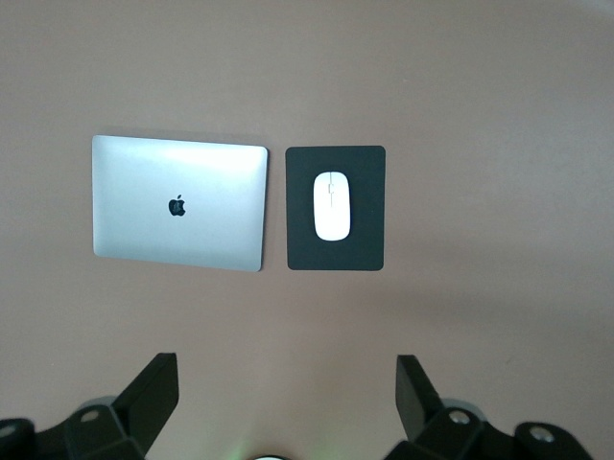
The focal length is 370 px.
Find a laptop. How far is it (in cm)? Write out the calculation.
Location: (177, 201)
Edges: (93, 197), (264, 209)
Apparent span = √((264 - 93)² + (209 - 197)²) = 171 px
Actual span ≈ 30.5 cm
Distance from the camera = focal length × actual span / apparent span = 370 × 30.5 / 171 = 66.0 cm
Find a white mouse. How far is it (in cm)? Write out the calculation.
Location: (331, 187)
Edges: (332, 172), (332, 241)
Apparent span = 241 - 172 = 69 px
Actual span ≈ 11.3 cm
Distance from the camera = focal length × actual span / apparent span = 370 × 11.3 / 69 = 60.6 cm
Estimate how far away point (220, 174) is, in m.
0.621
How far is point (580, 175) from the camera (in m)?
0.591
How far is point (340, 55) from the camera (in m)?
0.589
